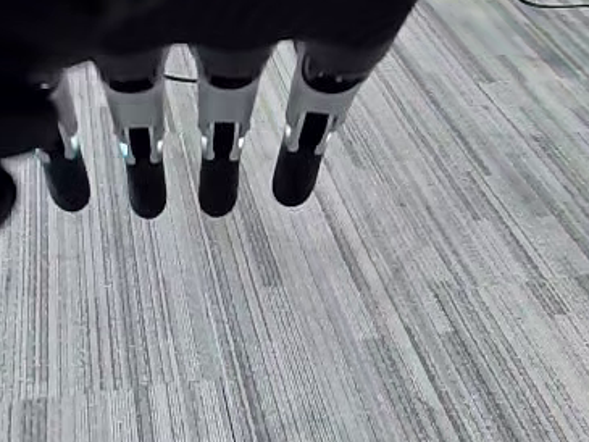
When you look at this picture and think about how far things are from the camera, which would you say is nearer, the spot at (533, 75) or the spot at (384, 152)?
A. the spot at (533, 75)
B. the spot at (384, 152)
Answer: B
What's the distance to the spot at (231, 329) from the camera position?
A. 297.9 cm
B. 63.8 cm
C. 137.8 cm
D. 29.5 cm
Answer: B
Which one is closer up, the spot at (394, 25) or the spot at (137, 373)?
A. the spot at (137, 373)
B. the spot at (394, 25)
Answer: B
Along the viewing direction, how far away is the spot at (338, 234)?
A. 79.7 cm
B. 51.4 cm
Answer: A
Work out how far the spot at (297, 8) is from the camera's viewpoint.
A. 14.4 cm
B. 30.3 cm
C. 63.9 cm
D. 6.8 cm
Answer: D
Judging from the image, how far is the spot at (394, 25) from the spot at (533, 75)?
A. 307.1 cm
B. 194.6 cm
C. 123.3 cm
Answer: C
